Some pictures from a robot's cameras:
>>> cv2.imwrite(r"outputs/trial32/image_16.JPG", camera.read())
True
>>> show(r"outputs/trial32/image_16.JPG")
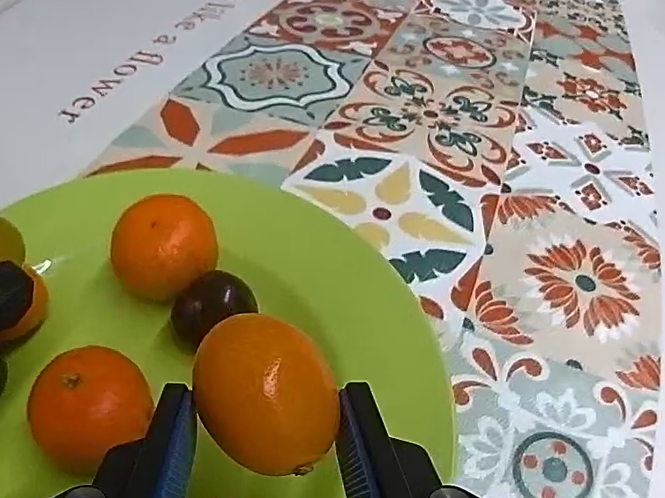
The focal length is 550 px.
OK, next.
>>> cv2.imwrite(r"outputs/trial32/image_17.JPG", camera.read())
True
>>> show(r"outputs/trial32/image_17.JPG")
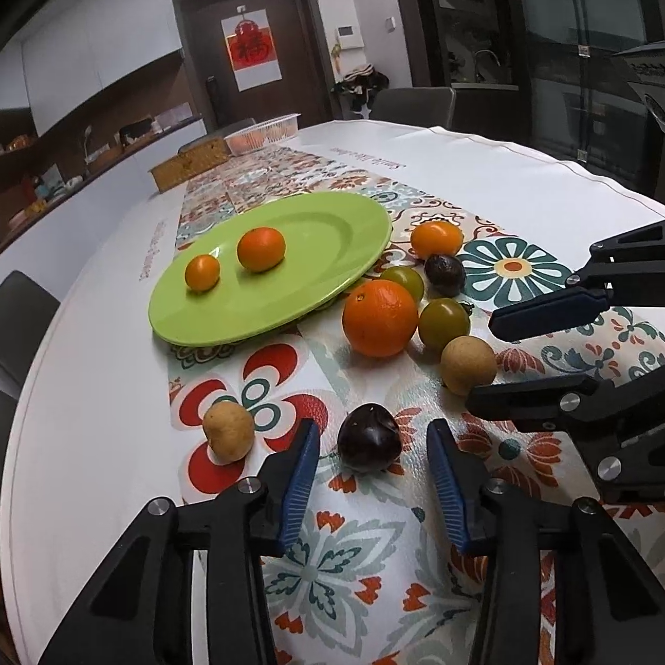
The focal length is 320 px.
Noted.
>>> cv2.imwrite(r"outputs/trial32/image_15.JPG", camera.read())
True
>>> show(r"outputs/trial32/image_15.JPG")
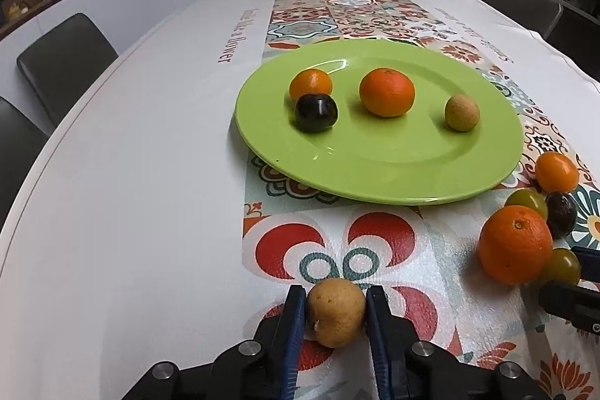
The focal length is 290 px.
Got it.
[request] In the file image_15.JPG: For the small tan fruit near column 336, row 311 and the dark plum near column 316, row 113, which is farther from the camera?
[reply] The dark plum.
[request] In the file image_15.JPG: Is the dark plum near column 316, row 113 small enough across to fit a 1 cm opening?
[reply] No.
